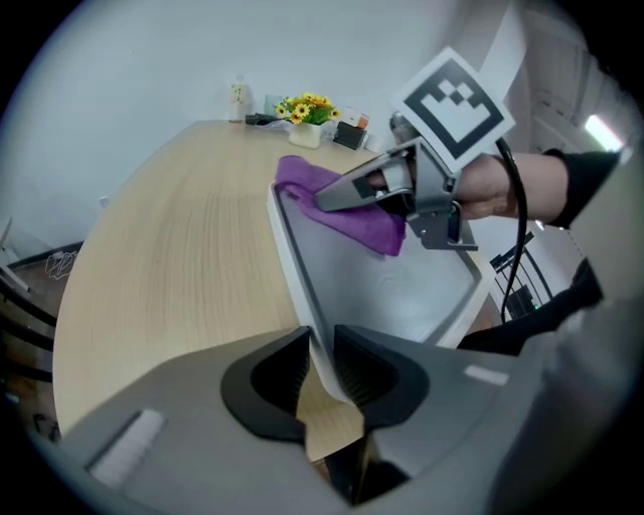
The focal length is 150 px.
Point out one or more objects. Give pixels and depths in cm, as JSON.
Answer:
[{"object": "cloth", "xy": [355, 217], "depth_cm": 17.1}]

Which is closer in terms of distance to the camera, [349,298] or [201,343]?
[201,343]

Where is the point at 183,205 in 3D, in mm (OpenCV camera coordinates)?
(-191, -69, 161)

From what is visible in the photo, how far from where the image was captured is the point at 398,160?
100 mm

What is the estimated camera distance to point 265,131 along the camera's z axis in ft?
1.516

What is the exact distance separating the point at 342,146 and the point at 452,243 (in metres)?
0.691

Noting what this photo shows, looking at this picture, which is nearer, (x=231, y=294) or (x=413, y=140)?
(x=413, y=140)

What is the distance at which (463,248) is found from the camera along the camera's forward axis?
0.119 m

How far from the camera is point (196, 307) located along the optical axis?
4.14 inches

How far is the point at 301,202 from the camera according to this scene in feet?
0.593

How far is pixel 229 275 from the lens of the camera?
0.435 ft

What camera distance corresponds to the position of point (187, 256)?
0.415 feet

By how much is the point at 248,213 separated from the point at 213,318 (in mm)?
135

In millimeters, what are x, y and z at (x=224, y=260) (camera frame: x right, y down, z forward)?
(-99, 5, 140)

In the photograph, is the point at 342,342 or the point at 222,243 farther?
the point at 222,243

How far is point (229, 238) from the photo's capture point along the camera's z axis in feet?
0.511

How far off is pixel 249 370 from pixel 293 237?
129mm

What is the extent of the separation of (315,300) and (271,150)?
408 millimetres
